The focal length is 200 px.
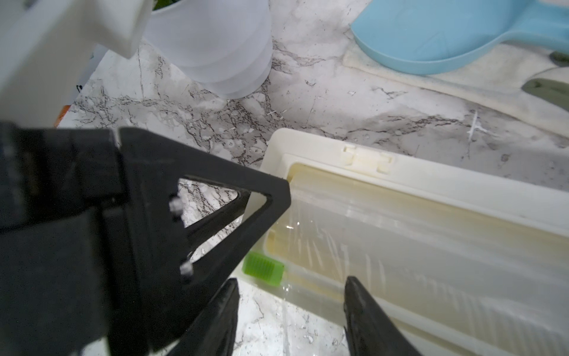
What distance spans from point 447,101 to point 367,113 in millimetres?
73

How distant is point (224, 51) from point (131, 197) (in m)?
0.151

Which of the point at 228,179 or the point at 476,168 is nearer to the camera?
the point at 228,179

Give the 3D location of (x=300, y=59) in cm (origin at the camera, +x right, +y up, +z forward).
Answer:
(1.9, 13.3, 24.1)

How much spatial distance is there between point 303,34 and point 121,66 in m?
0.286

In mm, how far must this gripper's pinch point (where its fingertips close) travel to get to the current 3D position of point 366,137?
156

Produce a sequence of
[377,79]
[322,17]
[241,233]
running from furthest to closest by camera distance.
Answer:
[322,17] → [377,79] → [241,233]

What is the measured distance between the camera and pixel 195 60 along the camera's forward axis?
172 mm

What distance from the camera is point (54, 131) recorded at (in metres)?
0.052

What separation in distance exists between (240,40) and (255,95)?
0.073 meters

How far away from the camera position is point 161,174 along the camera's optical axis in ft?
0.221

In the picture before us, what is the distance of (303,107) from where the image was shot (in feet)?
0.731

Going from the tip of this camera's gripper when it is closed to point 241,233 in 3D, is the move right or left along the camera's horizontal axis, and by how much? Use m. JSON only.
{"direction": "left", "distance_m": 0.021}

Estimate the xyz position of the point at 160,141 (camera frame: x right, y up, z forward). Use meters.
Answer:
(-0.043, 0.011, 0.068)

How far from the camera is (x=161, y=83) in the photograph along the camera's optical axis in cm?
28.0

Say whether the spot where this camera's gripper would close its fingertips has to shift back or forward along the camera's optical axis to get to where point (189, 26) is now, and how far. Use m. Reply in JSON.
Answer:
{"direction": "forward", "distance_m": 0.046}

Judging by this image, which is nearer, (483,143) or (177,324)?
(177,324)

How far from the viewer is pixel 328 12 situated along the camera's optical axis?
25.2cm

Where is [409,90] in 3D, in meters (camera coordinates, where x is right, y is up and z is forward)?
(0.126, 0.081, 0.202)

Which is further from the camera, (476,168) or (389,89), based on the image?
(389,89)

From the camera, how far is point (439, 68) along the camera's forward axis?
18.1 centimetres

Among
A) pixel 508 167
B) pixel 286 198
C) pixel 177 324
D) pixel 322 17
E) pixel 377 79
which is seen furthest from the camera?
pixel 322 17

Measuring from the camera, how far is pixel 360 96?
21.2 centimetres

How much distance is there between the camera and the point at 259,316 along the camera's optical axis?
6.95 inches

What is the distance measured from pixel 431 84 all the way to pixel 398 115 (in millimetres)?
38

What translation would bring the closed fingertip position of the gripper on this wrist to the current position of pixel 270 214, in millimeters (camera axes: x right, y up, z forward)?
(-9, 32, 13)

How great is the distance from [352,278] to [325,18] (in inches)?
10.98
